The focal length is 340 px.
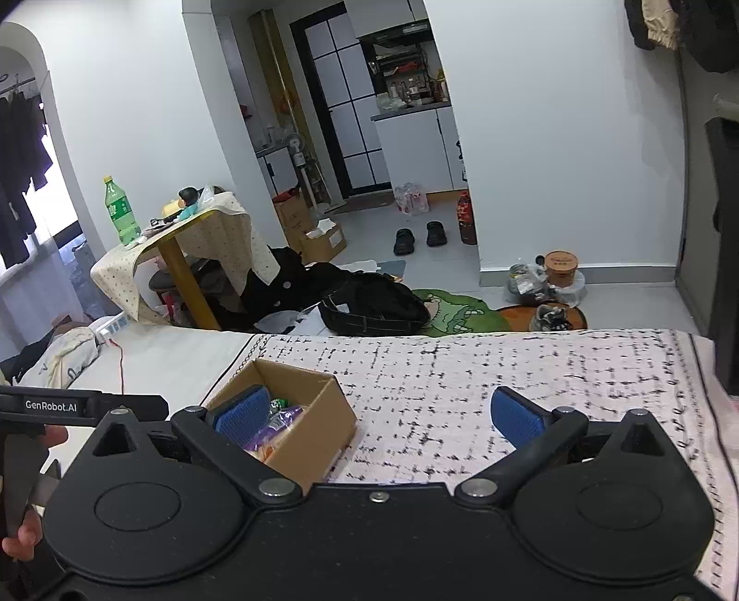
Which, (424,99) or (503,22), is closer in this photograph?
(503,22)

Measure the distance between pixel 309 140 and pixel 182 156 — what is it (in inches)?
69.19

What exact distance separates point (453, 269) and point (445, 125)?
126.4cm

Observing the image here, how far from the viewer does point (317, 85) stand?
2806 mm

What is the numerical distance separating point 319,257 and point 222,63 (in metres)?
1.358

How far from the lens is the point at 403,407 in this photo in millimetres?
456

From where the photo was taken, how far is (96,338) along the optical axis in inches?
35.89

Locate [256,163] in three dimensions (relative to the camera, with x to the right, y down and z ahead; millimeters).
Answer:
(-698, -804, 1763)

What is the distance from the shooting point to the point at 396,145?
2.450 m

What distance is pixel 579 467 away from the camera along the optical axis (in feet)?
0.183

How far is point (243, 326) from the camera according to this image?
1.602 meters

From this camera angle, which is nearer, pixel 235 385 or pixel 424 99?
pixel 235 385

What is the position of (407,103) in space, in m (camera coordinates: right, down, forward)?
(0.219, -1.530, 2.295)

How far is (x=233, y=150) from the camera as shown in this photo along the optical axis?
1.609m

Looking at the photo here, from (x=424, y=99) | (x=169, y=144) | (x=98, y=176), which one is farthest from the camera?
(x=424, y=99)

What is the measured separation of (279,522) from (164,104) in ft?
6.754

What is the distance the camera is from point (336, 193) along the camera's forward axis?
334.6 centimetres

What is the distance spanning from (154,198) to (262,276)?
0.922 m

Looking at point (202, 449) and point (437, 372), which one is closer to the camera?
point (202, 449)

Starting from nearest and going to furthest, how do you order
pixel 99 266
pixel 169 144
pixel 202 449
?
pixel 202 449 → pixel 99 266 → pixel 169 144

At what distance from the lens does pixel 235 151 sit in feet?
5.302

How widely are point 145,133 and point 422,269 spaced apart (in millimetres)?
1678

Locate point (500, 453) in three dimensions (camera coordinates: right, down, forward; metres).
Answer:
(0.137, 0.167, 0.345)
